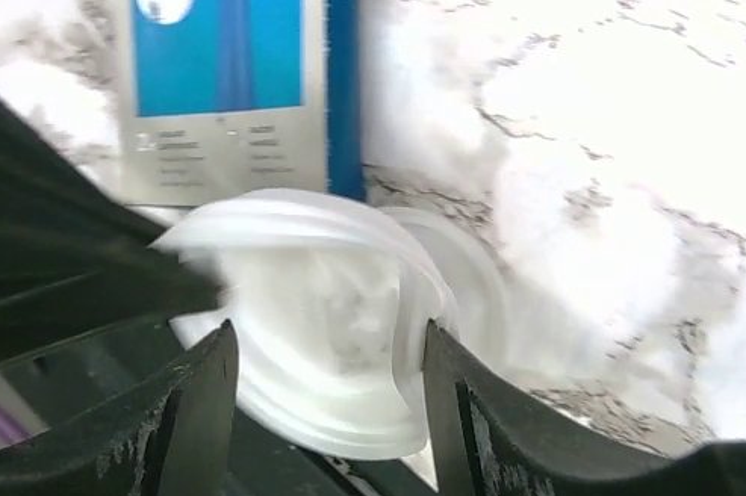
Along where the gripper points, the separation between its tips and the thin white plastic lid at [339, 282] is 28 mm.
Compared with the fingertips, the thin white plastic lid at [339, 282] sits off to the side by 3 mm to the right.
